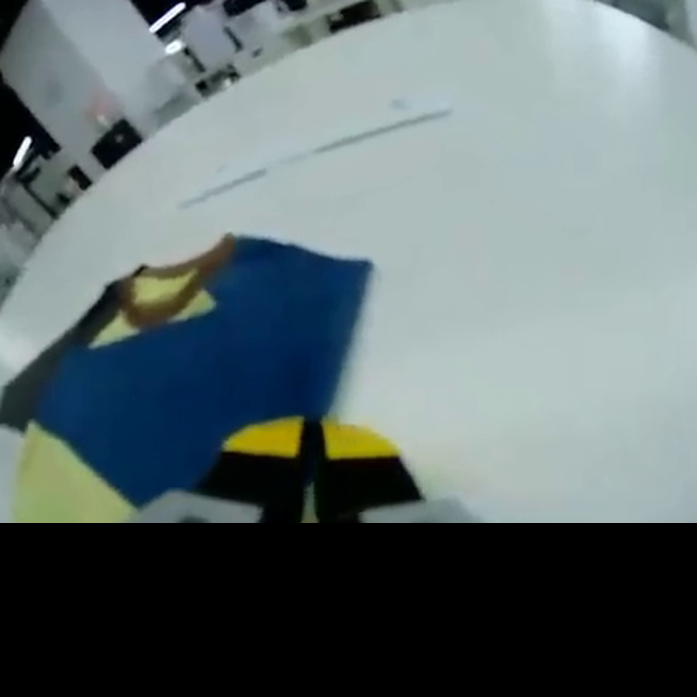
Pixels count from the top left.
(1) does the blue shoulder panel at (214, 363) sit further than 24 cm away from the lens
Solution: No
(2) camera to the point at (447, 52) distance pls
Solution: 33.2 cm
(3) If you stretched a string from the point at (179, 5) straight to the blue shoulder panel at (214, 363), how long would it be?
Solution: 665.8 cm
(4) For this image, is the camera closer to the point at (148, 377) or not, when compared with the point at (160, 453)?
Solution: No
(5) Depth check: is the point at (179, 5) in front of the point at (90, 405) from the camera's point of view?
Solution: No
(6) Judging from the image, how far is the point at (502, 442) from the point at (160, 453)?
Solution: 16.1 cm
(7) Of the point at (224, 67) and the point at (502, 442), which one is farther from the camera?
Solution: The point at (224, 67)
